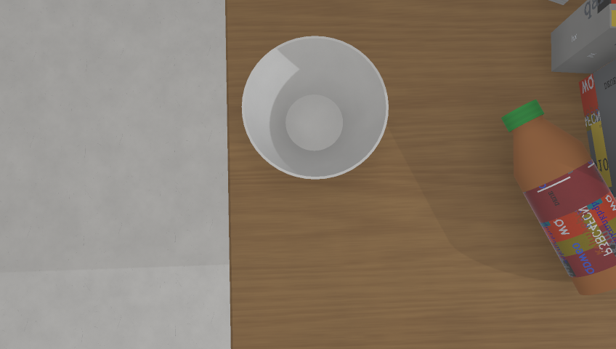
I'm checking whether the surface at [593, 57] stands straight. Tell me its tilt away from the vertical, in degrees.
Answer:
0
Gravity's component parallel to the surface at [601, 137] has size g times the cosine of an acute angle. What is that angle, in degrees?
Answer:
0
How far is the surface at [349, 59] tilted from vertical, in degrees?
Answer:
27
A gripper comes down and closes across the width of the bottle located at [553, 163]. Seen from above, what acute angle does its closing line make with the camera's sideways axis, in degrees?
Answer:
27
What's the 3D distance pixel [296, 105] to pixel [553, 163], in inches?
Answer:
8.1
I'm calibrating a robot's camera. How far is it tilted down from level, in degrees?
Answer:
82
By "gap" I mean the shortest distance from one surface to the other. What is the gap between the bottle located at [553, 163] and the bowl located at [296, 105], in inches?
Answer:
3.9
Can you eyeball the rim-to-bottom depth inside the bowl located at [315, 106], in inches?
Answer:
2.1
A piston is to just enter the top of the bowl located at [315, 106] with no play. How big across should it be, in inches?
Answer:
4.2
